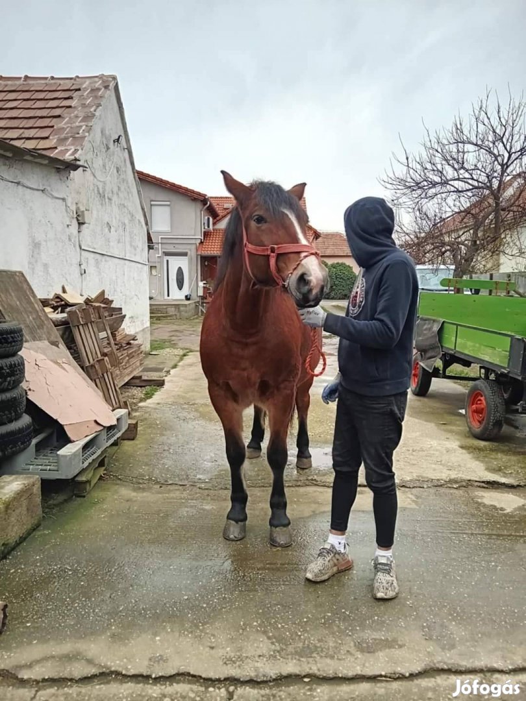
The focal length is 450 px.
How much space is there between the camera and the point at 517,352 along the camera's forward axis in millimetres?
3971

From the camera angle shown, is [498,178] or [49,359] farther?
[498,178]

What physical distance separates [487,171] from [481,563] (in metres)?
11.1

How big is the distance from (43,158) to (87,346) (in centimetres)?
239

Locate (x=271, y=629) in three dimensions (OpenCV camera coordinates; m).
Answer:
(0.04, 1.25, 2.03)

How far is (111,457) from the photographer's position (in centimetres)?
397

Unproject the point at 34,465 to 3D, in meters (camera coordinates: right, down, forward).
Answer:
(-1.51, 0.76, 2.98)

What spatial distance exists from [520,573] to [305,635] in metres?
1.31

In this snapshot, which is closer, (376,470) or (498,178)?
(376,470)

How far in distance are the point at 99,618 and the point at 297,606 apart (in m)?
0.93

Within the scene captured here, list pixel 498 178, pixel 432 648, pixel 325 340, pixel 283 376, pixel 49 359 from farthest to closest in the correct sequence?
1. pixel 325 340
2. pixel 498 178
3. pixel 49 359
4. pixel 283 376
5. pixel 432 648

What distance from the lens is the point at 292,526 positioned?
9.69 ft

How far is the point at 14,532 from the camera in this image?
2.57m

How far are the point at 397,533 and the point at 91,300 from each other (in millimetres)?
4341

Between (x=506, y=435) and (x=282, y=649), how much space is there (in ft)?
12.7

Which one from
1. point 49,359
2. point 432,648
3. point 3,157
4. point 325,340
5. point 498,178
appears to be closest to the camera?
point 432,648

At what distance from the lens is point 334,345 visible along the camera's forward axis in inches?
477

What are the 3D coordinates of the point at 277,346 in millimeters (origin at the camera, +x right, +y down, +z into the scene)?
(90, -26, 2785)

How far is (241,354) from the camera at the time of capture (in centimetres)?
277

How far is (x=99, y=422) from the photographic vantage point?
3.51 metres

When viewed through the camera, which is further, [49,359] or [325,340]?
[325,340]

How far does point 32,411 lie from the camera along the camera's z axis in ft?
11.2

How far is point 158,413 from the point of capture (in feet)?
18.0
